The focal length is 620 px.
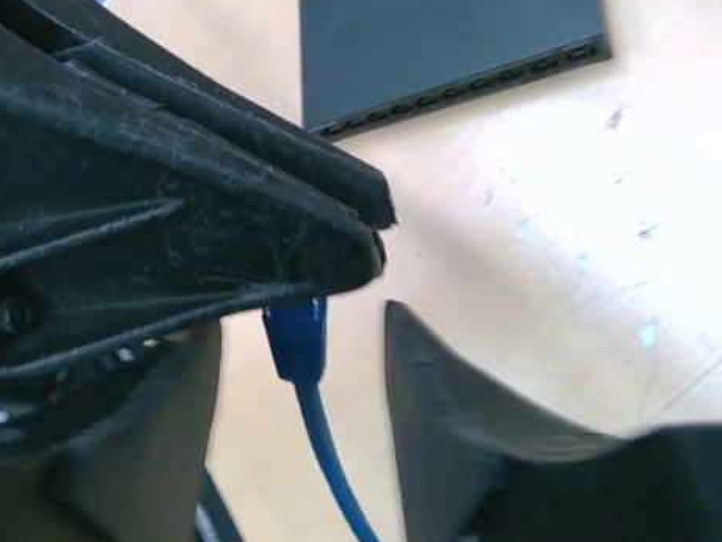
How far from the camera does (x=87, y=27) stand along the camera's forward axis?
4.21 inches

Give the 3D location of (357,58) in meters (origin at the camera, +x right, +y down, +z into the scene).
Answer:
(-0.002, -0.114, 0.327)

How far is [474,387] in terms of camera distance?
0.095m

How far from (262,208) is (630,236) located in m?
0.208

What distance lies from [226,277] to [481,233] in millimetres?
206

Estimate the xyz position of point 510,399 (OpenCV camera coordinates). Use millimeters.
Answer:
(21, 18, 91)

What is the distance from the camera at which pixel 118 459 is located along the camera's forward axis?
7.7 cm

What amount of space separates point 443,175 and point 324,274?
0.216 meters

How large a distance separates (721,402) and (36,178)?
24.5 cm

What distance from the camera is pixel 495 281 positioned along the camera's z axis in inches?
11.60

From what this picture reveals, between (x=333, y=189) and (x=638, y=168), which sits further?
(x=638, y=168)

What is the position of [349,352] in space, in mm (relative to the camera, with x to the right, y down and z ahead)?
(-7, 43, 330)

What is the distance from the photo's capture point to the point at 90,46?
0.104 metres

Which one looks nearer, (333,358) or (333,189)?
(333,189)

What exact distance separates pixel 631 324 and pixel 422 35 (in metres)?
0.168

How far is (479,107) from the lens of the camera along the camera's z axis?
1.025ft

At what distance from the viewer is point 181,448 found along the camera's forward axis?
10.9cm

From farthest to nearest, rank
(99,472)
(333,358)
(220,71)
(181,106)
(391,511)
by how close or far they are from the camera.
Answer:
(220,71)
(333,358)
(391,511)
(181,106)
(99,472)

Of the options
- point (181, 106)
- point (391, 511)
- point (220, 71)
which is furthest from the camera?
point (220, 71)

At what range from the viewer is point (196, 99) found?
0.362 feet

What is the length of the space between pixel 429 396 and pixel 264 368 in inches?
10.97

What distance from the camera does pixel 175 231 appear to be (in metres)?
0.108
